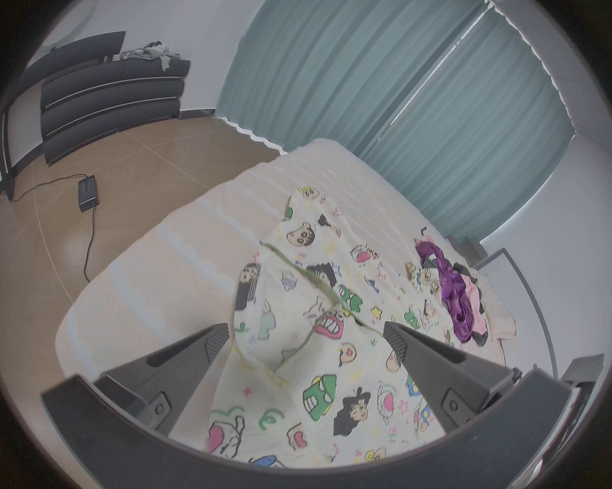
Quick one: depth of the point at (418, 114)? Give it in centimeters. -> That's 92.7 centimeters.
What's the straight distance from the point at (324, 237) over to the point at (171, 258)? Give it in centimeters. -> Somewhere around 23.1 centimeters.
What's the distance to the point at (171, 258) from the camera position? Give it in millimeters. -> Approximately 150 millimeters.
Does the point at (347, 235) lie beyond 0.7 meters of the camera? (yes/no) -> no
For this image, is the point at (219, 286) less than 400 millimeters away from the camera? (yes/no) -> yes
